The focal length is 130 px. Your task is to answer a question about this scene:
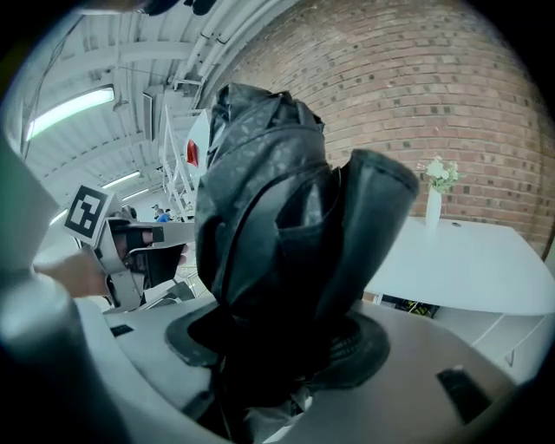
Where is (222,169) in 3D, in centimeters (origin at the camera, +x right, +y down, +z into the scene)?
(-2.9, -2.9, 6.4)

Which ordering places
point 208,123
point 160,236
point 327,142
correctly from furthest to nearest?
1. point 327,142
2. point 208,123
3. point 160,236

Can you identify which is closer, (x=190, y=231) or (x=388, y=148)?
(x=190, y=231)

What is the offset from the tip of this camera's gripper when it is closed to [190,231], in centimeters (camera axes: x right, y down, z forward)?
(-11.4, -4.4, 5.5)

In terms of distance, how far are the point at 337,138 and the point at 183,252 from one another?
916mm

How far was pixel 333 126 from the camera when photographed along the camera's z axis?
65.2cm

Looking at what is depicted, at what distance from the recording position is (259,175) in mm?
62

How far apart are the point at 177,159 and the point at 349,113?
1.211 meters

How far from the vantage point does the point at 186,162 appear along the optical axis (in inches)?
32.06

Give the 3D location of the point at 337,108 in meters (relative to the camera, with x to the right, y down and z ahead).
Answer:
(0.355, -0.688, 0.584)

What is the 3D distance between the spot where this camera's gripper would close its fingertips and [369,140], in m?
0.868

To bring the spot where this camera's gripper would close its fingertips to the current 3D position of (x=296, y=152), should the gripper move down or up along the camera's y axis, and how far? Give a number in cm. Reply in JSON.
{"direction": "up", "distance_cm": 8.8}

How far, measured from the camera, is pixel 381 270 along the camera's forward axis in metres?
0.360

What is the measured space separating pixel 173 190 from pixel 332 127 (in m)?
1.900

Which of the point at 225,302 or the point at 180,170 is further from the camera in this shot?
the point at 180,170

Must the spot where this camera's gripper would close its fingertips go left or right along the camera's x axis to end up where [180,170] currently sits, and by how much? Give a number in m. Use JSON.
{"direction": "left", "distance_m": 0.737}

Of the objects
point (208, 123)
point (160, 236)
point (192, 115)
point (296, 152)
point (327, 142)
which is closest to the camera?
point (296, 152)

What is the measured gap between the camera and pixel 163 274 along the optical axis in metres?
0.146

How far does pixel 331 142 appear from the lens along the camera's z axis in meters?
0.708

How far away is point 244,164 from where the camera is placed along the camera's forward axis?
6.0 centimetres

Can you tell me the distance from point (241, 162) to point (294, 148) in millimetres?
27

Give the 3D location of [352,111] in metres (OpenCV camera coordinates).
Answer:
(0.423, -0.643, 0.542)

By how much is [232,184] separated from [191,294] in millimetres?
1206

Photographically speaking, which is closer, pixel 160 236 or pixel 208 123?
pixel 160 236

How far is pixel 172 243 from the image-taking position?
0.136m

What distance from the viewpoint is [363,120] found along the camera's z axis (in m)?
0.533
